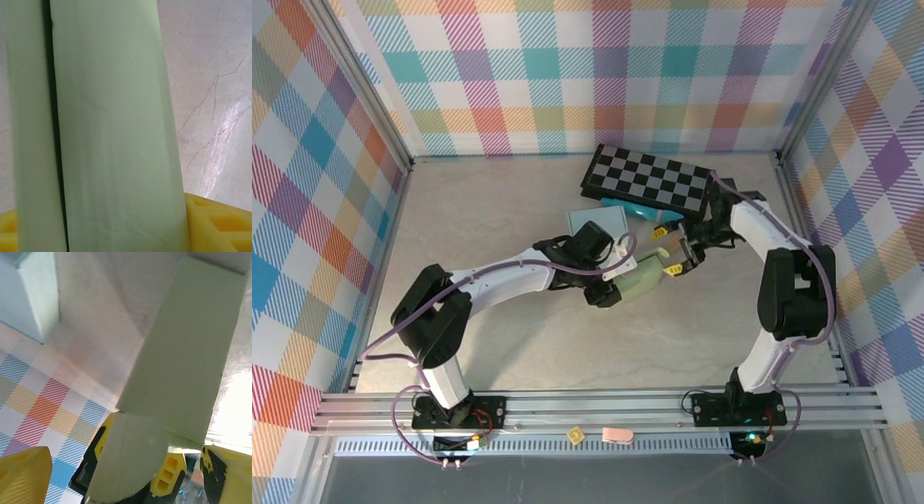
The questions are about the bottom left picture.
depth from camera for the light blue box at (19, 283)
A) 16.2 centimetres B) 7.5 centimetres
A

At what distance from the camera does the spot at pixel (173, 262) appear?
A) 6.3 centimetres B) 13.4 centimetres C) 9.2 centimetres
B

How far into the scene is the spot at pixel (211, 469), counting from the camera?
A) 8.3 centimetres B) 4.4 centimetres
A

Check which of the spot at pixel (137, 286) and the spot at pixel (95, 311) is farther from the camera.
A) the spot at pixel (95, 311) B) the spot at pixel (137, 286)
A

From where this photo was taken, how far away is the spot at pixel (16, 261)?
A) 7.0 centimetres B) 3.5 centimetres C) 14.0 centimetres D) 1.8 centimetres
C

